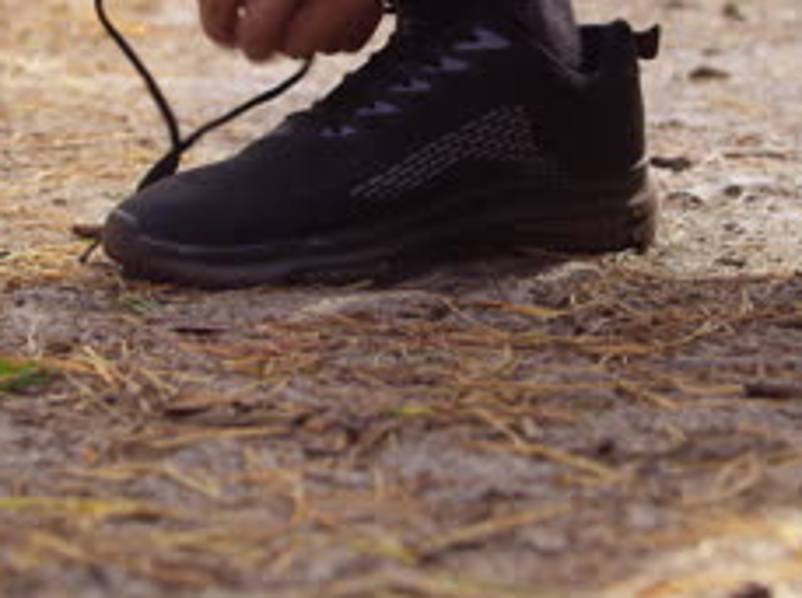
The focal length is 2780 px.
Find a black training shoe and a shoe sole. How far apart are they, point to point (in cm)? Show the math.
Black training shoe: at (415, 166), depth ≈ 143.8 cm
Shoe sole: at (404, 239), depth ≈ 144.8 cm
Offset in the image plane ≈ 3.9 cm
Depth offset = 144.8 − 143.8 = 1.0 cm
Total distance = √(offset in the image plane² + depth offset²) = √(3.9² + 1.0²) = 4.0 cm
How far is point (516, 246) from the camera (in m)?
1.481
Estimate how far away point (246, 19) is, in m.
1.351
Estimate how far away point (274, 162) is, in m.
1.439
